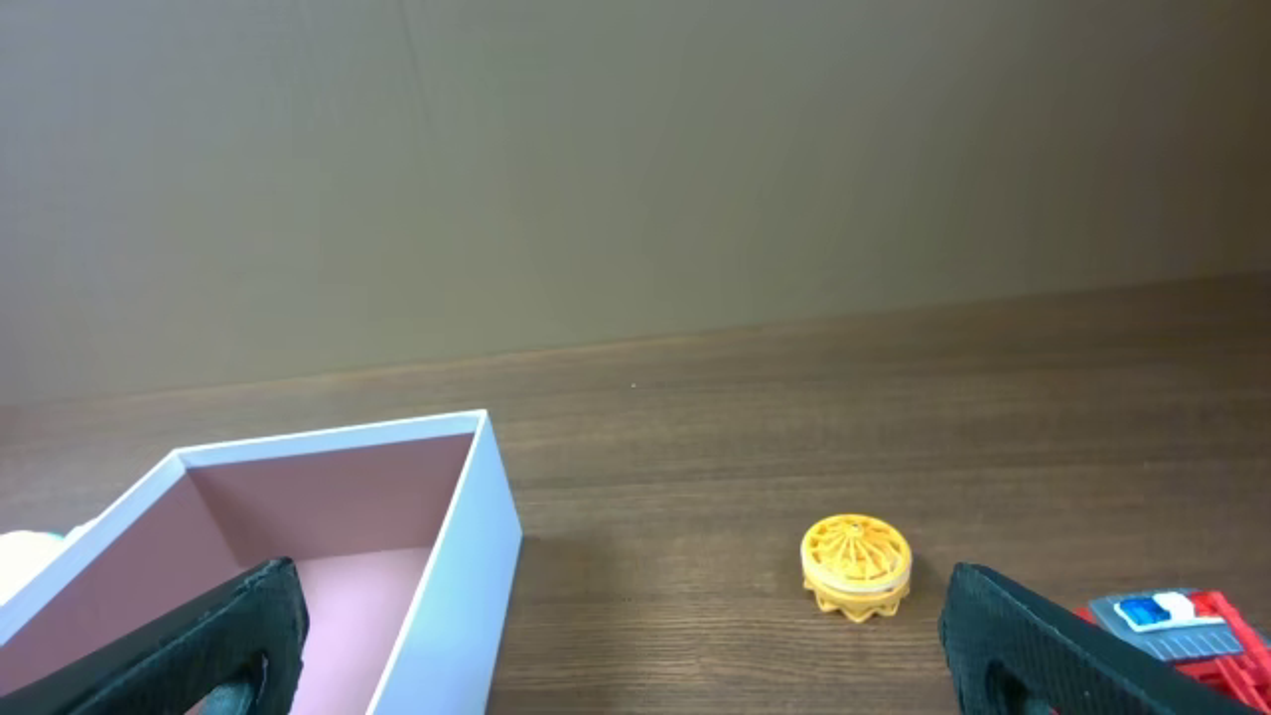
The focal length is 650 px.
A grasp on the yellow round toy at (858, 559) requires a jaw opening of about 0.049 meters.
